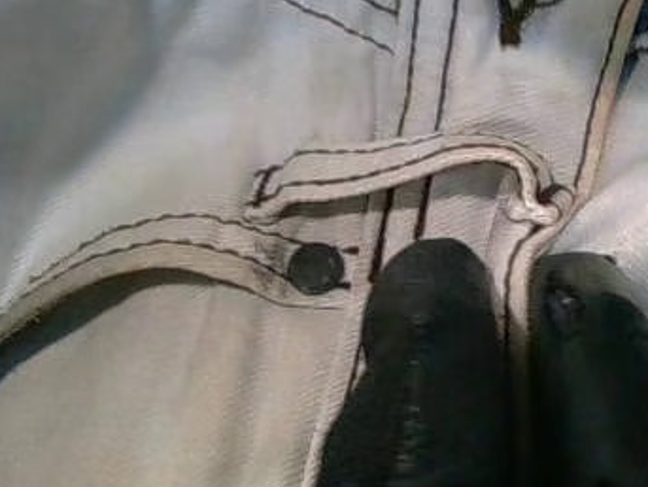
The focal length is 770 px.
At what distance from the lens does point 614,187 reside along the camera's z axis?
0.089m

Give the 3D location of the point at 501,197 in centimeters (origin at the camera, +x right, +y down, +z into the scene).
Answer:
(2.2, -0.6, 9.5)

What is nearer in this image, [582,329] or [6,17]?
[582,329]

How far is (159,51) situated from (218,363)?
48 millimetres

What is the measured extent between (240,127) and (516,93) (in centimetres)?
4.0

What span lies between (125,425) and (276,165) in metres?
0.040

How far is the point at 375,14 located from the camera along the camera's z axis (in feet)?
0.368

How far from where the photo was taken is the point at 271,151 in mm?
112

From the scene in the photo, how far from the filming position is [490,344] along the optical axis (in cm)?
7.0

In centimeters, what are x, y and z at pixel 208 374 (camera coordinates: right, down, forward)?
(-1.4, 1.7, 10.2)

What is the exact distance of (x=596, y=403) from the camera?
0.206 feet

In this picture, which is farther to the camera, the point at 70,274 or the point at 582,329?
the point at 70,274

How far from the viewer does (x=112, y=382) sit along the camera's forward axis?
109mm

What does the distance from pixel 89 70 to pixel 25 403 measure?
4.8 centimetres

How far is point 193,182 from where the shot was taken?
0.367 feet

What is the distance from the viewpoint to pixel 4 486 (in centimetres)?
10.9

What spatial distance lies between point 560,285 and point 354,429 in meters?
0.025

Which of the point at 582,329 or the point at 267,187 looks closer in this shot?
the point at 582,329

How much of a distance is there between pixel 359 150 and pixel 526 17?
0.028 m

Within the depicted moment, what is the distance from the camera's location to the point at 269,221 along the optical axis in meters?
0.108

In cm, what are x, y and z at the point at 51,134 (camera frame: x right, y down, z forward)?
(-3.8, -1.5, 11.4)
